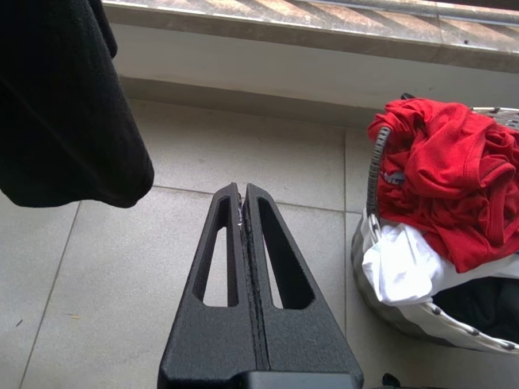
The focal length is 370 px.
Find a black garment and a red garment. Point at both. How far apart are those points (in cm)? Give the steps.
Black garment: at (504, 306), depth ≈ 46.7 cm
Red garment: at (466, 193), depth ≈ 41.7 cm
Offset across the image ≈ 16.4 cm
Depth offset = 46.7 - 41.7 = 5.0 cm
Straight-line distance = √(offset across the image² + depth offset²) = √(16.4² + 5.0²) = 17.1 cm
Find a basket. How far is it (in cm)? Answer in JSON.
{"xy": [456, 332], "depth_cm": 44.7}
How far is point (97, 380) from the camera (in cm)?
70.0
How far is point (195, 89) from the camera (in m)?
0.900
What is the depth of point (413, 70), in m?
0.749
